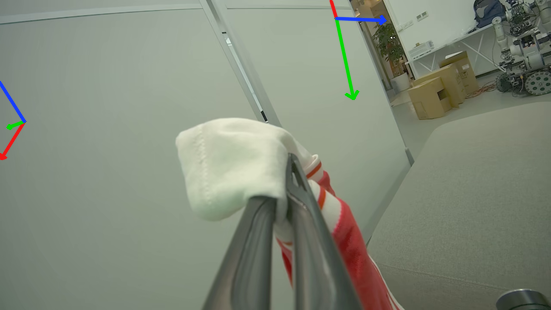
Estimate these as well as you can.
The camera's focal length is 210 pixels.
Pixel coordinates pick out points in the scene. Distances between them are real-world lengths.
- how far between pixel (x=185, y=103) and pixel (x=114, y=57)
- around 19.0cm
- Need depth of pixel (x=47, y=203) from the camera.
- around 39.8cm
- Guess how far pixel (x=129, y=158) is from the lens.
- around 49.6cm
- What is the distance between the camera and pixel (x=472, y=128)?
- around 95.5cm
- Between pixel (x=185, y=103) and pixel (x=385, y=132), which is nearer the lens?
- pixel (x=185, y=103)
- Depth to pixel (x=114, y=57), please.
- around 47.9cm
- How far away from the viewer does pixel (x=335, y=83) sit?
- around 103.7cm
